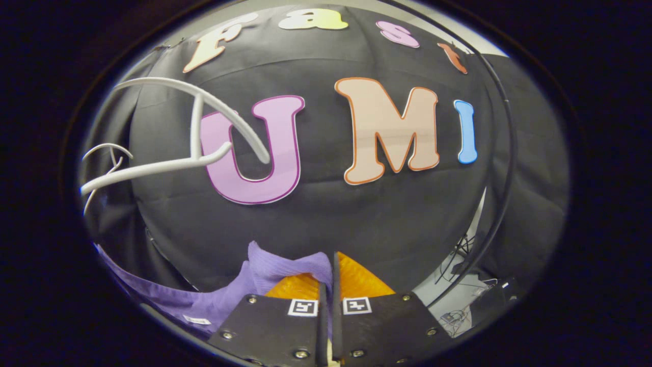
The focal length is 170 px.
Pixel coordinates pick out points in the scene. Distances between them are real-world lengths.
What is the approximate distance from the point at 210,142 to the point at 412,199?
61.6 centimetres

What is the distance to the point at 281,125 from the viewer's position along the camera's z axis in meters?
0.347

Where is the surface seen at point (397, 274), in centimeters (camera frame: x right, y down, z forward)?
(30.1, 42.4, 56.2)

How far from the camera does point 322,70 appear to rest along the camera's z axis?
0.313 metres

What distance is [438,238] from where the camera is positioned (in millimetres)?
552

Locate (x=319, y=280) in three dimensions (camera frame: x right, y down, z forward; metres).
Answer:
(-0.005, 0.069, 0.091)

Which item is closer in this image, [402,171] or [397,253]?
[402,171]

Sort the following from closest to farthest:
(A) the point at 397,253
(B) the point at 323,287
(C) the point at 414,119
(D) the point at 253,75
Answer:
(B) the point at 323,287 → (D) the point at 253,75 → (C) the point at 414,119 → (A) the point at 397,253

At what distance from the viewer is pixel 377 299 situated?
2.44 inches

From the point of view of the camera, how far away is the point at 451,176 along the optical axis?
483 millimetres

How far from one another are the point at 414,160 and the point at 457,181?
0.274 meters

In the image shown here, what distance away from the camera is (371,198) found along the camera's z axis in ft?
1.447

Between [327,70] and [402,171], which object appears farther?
[402,171]

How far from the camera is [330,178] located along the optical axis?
406mm

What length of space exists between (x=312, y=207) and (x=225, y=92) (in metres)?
0.431

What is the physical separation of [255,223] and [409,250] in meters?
0.553

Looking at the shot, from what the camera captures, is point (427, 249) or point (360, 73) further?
point (427, 249)

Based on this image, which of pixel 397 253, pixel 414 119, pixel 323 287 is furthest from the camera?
pixel 397 253

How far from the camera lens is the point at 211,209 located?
14.33 inches

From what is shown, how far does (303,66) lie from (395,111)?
281 millimetres

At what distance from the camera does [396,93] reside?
1.162ft

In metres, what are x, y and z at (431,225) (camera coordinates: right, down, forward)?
(0.402, 0.165, 0.519)

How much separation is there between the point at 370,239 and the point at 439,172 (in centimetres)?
35.6
